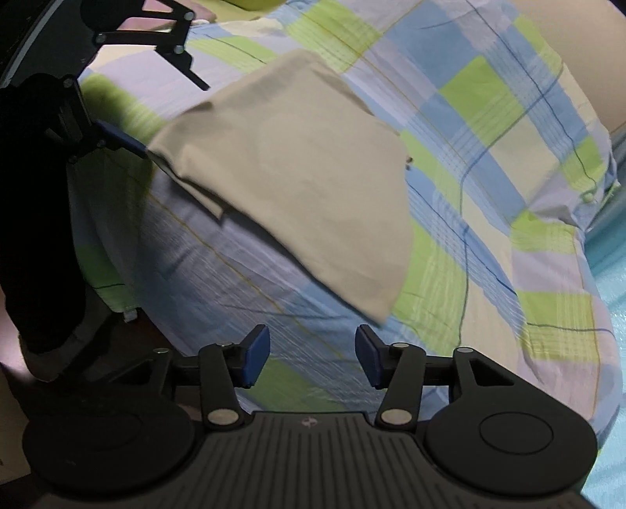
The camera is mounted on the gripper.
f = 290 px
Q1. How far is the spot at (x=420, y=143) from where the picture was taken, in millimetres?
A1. Around 614 mm.

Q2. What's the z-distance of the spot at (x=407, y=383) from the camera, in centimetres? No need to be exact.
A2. About 7 cm from the camera.

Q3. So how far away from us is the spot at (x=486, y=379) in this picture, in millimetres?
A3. I'd say 76 mm.

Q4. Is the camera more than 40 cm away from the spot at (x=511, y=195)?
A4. Yes

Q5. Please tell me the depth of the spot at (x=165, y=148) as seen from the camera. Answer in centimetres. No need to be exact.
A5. Close to 22 cm.

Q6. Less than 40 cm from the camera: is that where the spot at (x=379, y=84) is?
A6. No

